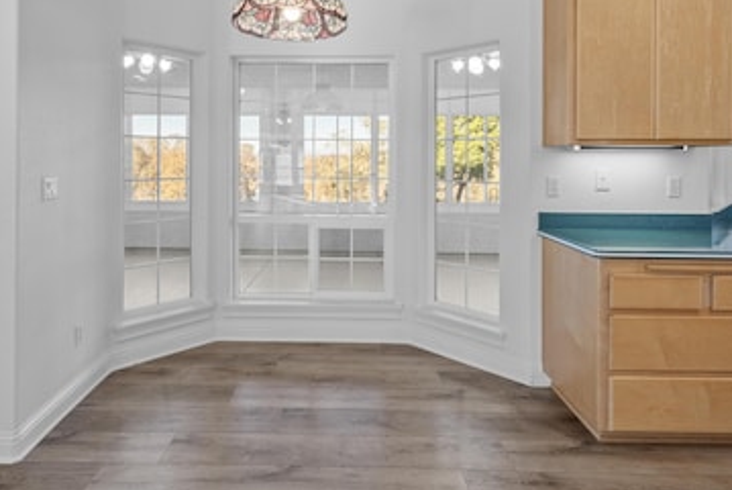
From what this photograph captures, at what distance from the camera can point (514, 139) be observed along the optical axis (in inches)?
153

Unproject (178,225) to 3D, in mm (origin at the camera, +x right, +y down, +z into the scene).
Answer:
(-1345, -146, 4328)

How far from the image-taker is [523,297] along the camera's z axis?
12.9 ft

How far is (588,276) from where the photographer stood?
3.16 metres

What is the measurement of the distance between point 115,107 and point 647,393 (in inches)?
133

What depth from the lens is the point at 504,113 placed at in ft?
12.9

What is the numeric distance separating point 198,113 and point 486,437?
2.83 metres

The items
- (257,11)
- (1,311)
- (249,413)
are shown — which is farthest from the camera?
(249,413)

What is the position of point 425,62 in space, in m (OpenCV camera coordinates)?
(0.42, -1.31, 4.35)

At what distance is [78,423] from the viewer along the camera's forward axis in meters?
3.17

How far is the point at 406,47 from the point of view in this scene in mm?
4406

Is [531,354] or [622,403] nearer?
[622,403]

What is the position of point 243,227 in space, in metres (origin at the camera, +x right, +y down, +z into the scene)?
(-0.93, -0.14, 4.59)

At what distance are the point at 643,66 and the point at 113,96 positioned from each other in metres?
3.12

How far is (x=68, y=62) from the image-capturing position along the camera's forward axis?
3146 mm

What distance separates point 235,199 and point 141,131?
0.83 m

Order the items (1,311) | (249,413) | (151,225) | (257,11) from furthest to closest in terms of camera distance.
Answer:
(151,225), (249,413), (1,311), (257,11)

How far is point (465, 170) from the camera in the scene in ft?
14.2

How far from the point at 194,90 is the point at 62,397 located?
2.22 meters

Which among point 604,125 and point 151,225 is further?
point 151,225

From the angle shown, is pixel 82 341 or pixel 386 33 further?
pixel 386 33

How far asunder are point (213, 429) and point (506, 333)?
75.1 inches

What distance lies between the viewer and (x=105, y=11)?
11.6ft
